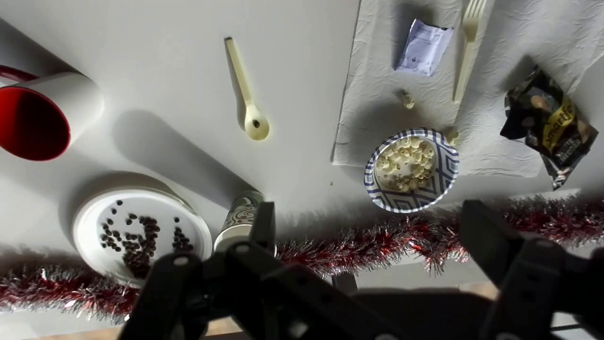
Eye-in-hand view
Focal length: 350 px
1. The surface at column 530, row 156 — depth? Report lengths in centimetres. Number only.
57.3
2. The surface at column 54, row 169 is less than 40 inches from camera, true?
Yes
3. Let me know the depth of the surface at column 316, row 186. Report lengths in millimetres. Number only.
573
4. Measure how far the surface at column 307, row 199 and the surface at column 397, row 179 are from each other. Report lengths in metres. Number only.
0.153
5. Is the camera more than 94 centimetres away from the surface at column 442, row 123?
No
